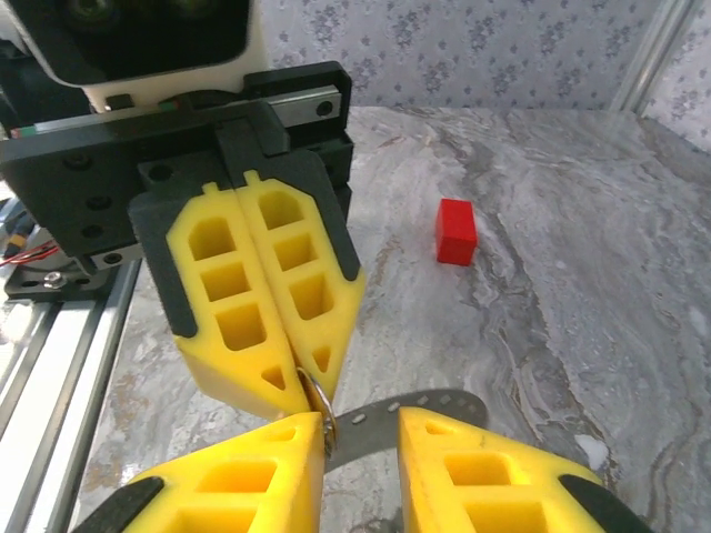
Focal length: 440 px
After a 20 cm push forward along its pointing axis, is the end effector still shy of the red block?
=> Yes.
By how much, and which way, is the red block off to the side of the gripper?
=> Right by 8.5 cm.
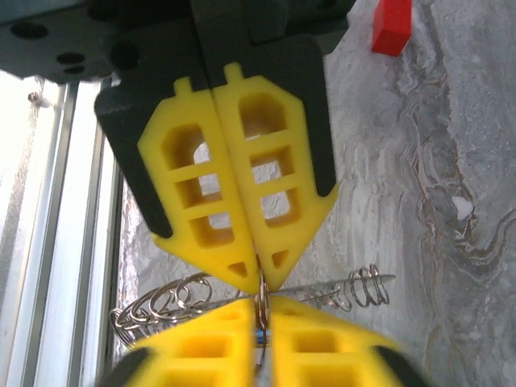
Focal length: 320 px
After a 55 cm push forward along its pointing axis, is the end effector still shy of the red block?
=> No.
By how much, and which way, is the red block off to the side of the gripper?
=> Right by 13.4 cm.
